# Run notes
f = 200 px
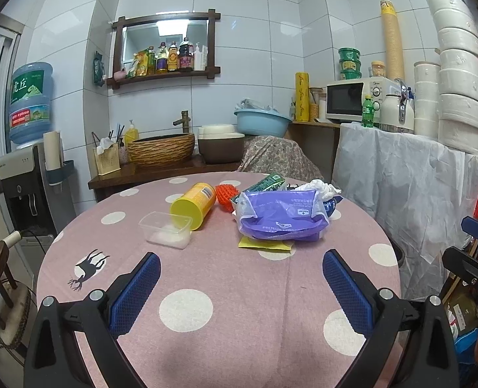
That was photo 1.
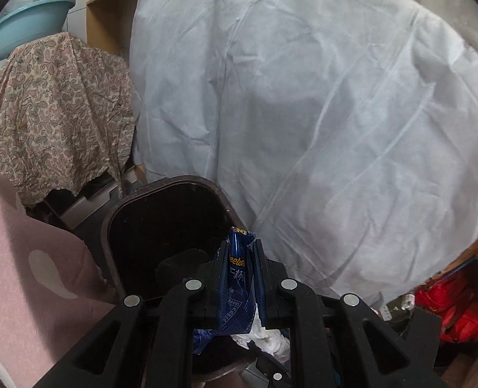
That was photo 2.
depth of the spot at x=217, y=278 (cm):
9
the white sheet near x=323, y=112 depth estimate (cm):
19
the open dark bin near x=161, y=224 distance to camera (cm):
38
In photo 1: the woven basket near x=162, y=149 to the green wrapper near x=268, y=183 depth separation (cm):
47
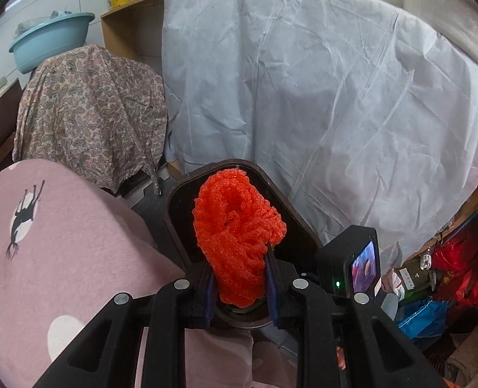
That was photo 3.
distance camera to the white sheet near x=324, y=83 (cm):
24
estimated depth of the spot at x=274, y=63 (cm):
27
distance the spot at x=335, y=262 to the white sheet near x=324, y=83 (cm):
24
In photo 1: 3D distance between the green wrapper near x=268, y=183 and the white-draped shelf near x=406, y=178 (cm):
57
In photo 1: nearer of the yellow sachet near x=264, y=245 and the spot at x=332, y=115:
yellow sachet near x=264, y=245
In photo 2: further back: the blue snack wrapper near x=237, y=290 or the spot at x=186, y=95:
spot at x=186, y=95
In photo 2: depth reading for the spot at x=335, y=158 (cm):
20
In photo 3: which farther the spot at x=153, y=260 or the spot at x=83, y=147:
spot at x=83, y=147
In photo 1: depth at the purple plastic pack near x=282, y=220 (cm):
33
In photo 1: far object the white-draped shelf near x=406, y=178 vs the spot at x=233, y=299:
white-draped shelf near x=406, y=178
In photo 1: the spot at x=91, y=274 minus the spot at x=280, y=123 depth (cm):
-81
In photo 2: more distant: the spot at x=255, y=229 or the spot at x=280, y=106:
spot at x=255, y=229
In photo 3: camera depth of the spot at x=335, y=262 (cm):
13
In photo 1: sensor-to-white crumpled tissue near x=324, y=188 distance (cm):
36
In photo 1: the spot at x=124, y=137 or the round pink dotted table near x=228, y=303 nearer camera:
round pink dotted table near x=228, y=303
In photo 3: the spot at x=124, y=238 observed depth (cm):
14
